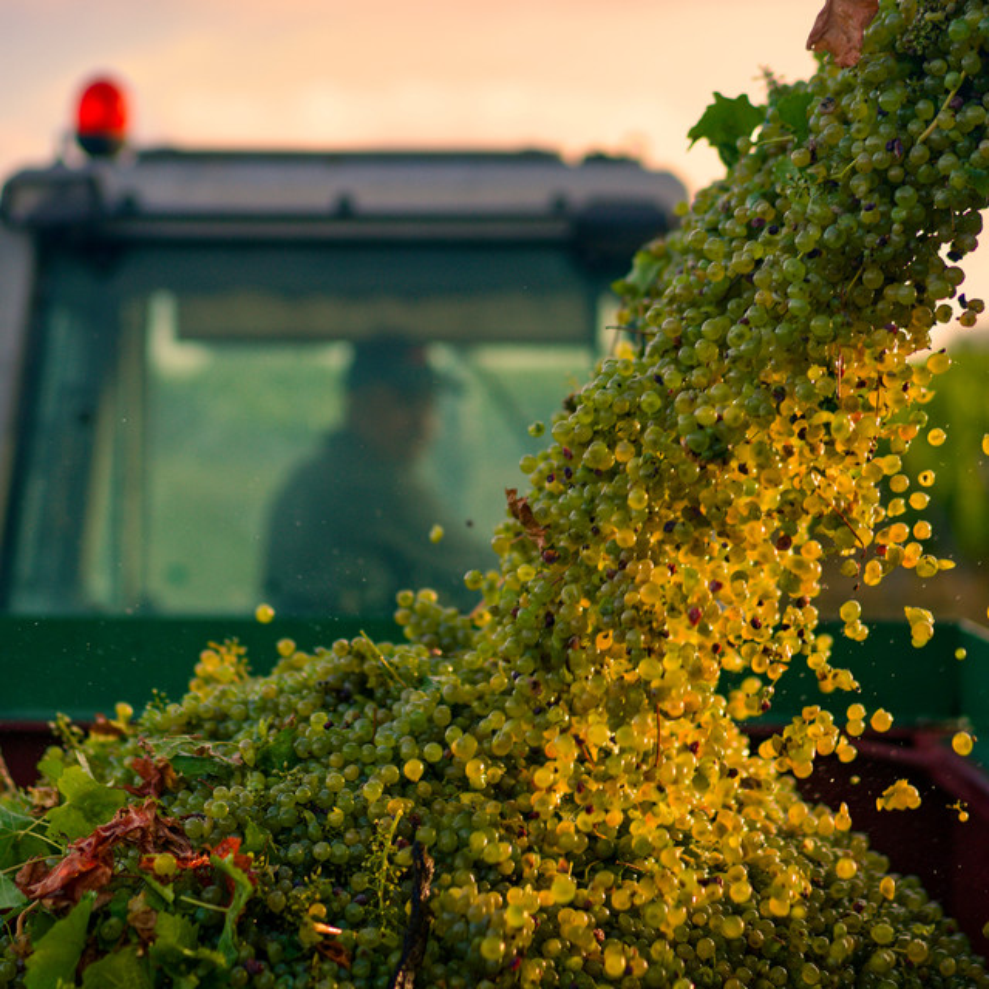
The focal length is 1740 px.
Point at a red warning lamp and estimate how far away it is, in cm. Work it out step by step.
Pixel: (101, 118)
Endpoints: (99, 156), (104, 78)
Apparent size = sqrt((104 - 99)^2 + (156 - 78)^2) = 78 px
True size ≈ 17.5 cm
Depth = focal length * true size / apparent size = 1740 * 17.5 / 78 = 390.4 cm
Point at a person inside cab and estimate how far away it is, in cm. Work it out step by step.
Pixel: (370, 499)
Endpoints: (342, 614), (407, 342)
Apparent size = sqrt((407 - 342)^2 + (614 - 342)^2) = 280 px
True size ≈ 55.9 cm
Depth = focal length * true size / apparent size = 1740 * 55.9 / 280 = 347.4 cm
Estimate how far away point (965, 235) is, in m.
1.744
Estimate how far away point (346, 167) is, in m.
3.687
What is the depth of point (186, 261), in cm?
363.8
